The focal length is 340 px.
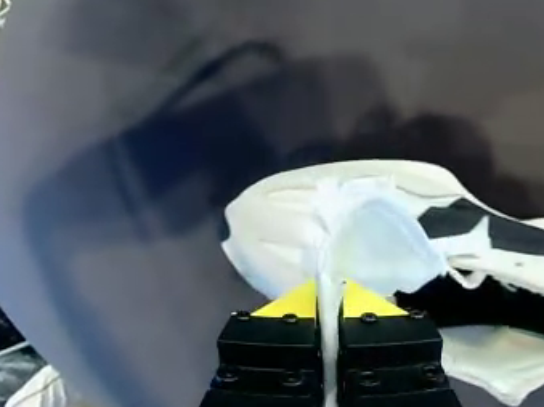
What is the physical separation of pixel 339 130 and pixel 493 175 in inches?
4.39

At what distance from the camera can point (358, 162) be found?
0.209m

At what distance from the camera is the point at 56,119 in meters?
0.344

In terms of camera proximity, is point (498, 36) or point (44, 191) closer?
point (498, 36)

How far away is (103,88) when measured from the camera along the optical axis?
1.003 feet

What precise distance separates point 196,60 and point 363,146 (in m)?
0.154

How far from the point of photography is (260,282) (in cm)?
18.3

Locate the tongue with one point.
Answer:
(374, 236)

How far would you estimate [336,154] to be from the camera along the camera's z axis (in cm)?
22.8

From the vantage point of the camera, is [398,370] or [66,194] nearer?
[398,370]

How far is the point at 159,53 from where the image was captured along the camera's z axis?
0.897ft

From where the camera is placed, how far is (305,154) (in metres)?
0.236

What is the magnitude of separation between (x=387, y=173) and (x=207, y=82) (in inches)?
6.21

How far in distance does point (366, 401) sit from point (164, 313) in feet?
0.931

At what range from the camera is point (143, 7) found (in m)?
0.276

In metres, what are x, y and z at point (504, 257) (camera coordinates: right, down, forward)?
(0.102, 0.028, 0.126)

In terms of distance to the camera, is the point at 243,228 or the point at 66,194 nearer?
the point at 243,228

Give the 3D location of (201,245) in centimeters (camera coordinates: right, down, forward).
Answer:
(-5.9, 3.6, 28.0)
